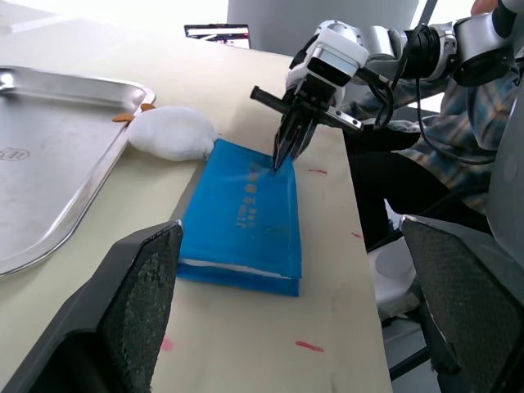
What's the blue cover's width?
8.1 cm.
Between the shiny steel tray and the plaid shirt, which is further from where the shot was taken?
The plaid shirt.
